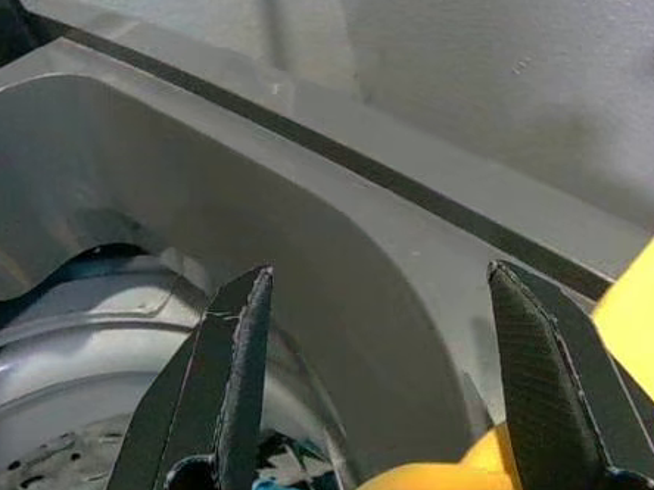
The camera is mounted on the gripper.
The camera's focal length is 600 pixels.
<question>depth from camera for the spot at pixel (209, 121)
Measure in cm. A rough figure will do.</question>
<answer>19cm, roughly.</answer>
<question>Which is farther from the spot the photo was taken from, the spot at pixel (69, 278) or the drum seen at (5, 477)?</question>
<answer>That's the drum seen at (5, 477).</answer>
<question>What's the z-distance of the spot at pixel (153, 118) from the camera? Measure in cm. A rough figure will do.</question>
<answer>That's 20cm.</answer>
